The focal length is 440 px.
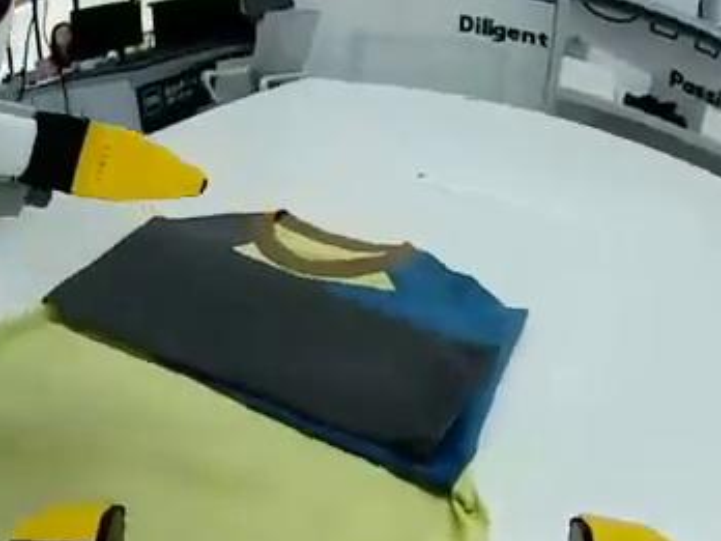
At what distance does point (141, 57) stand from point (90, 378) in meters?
2.57

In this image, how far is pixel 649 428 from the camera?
218mm

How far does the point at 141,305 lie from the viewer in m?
0.28

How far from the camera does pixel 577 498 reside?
0.18 metres

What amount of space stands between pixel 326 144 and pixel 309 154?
0.176 ft

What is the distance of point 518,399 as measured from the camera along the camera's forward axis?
23.9 centimetres

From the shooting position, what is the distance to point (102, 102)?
183.5 cm

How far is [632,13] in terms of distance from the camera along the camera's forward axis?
1805 millimetres

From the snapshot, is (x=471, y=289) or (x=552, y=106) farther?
(x=552, y=106)

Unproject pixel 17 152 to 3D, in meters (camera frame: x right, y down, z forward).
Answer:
(-0.111, -0.043, 0.108)

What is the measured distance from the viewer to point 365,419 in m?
0.22

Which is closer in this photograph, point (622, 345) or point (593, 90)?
point (622, 345)

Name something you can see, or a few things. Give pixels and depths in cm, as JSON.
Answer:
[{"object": "folded garment", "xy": [313, 330], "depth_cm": 27.4}, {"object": "white table", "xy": [686, 338], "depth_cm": 28.9}]

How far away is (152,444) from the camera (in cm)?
19.8

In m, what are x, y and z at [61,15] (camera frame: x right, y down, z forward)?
(-3.166, -2.921, 3.344)

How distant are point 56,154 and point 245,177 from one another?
1.271 feet

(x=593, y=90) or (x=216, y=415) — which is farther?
(x=593, y=90)

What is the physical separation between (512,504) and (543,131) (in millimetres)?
775
